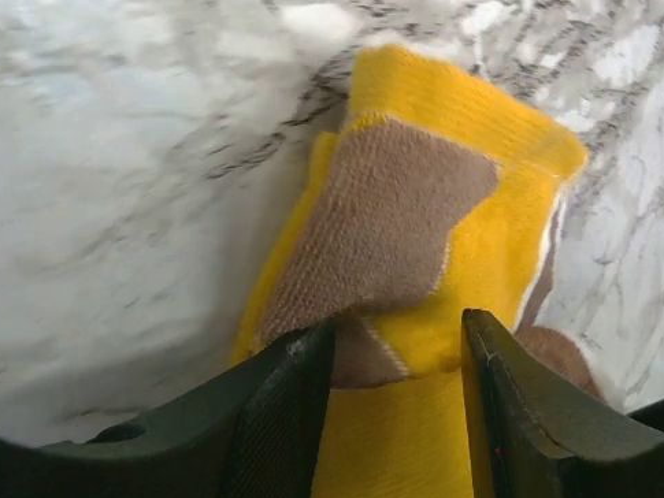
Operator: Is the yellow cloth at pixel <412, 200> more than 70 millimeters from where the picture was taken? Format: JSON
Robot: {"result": true}
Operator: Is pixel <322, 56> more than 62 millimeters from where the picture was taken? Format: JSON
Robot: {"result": true}
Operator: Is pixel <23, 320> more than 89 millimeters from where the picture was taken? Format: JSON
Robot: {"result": true}
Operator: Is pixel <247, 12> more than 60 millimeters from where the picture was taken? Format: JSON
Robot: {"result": true}
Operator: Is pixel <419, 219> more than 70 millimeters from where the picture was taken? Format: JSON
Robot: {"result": true}
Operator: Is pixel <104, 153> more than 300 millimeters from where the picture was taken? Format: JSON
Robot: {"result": false}
